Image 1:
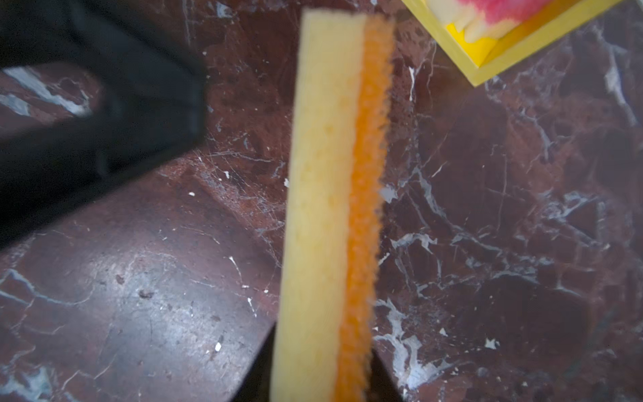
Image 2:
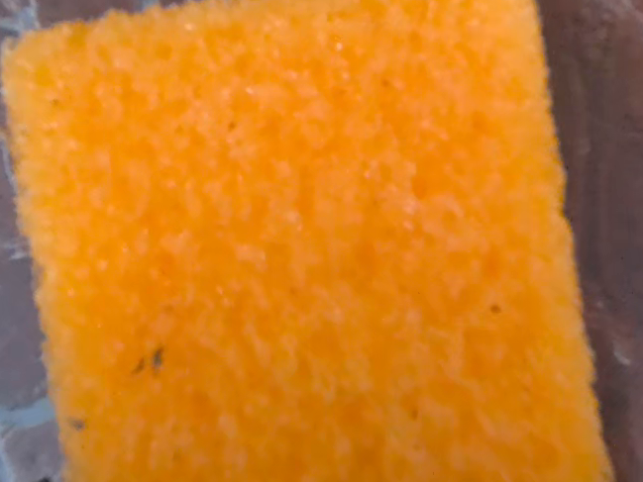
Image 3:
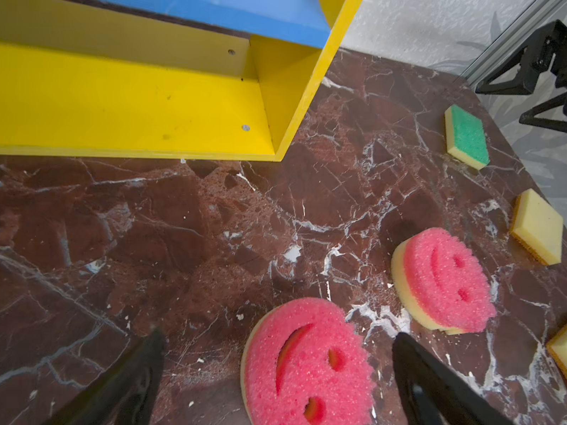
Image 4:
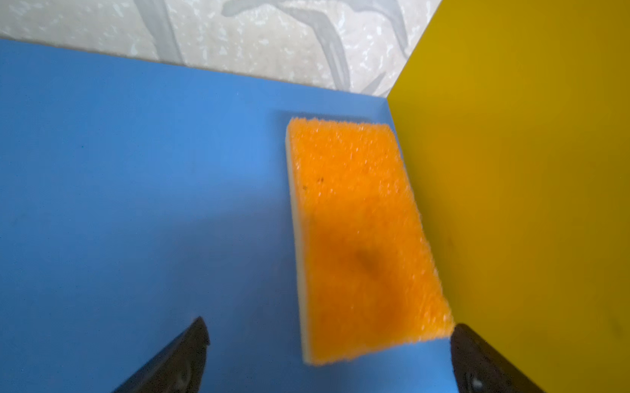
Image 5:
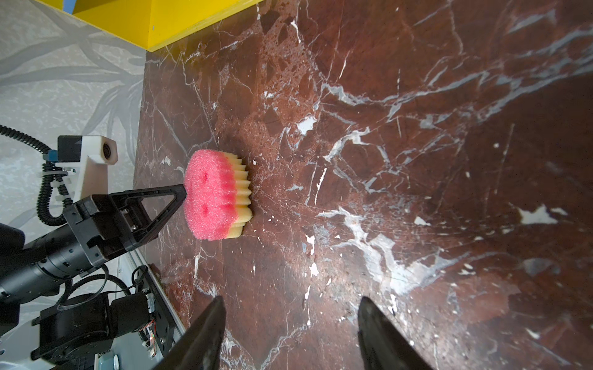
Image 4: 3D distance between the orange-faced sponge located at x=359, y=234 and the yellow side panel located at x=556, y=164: 3 in
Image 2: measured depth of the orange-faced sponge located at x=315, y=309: 3 in
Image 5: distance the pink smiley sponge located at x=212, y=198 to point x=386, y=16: 9 in
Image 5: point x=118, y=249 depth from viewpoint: 9 in
